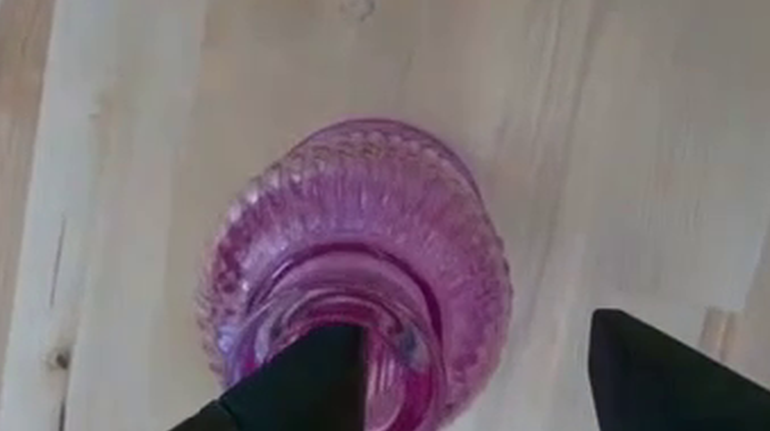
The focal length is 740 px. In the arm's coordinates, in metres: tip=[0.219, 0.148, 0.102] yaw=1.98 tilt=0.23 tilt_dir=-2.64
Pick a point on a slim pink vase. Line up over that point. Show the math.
Slim pink vase: at (360, 243)
Going straight down, the gripper lands at: (484, 314)
Error right in the image ~ -0.020 m
Error up in the image ~ 0.013 m
Image right, in the arm's axes = (cos(yaw), sin(yaw)) = (cos(1.98), sin(1.98)) = (-0.398, 0.917)
Image up, in the arm's axes = (-sin(yaw), cos(yaw)) = (-0.917, -0.398)
Move = error right * image right + error up * image up = -0.020 * (-0.398, 0.917) + 0.013 * (-0.917, -0.398) = (-0.004, -0.024) m
Goal = tip + move = (0.219, 0.148) + (-0.004, -0.024) = (0.215, 0.124) m
Distance to move = sqrt((-0.004)**2 + (-0.024)**2) = 0.024 m
Lined up before the move (within 0.02 m)? 0.024 >= 0.02, so no
